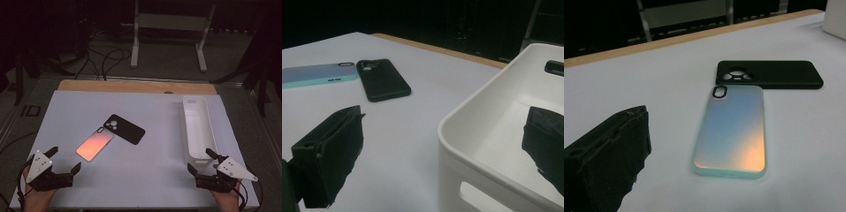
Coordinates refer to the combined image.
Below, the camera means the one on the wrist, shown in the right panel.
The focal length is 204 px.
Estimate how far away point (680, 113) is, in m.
0.267
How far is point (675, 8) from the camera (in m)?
1.654
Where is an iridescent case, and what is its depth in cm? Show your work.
Position in the image: (752, 123)
Edges: (699, 132), (763, 132)
Span in pixels = 763 − 699 = 64 px
Physical span ≈ 7.2 cm
Depth = focal length × physical span / span in pixels = 204 × 7.2 / 64 = 22.9 cm
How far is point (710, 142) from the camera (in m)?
0.217
